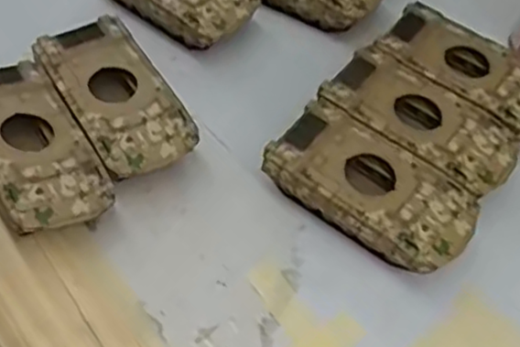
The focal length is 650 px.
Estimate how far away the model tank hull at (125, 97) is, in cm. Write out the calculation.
Opposite edges: (75, 28), (164, 166)
Physical size ≈ 8.4 cm
Size in the image = √((164 - 75)² + (166 - 28)²) = 164 px
Distance from the camera = focal length × physical size / size in the image = 650 × 8.4 / 164 = 33.3 cm
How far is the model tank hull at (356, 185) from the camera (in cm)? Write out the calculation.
Opposite edges: (286, 130), (464, 248)
Physical size ≈ 10.3 cm
Size in the image = √((464 - 286)² + (248 - 130)²) = 214 px
Distance from the camera = focal length × physical size / size in the image = 650 × 10.3 / 214 = 31.3 cm
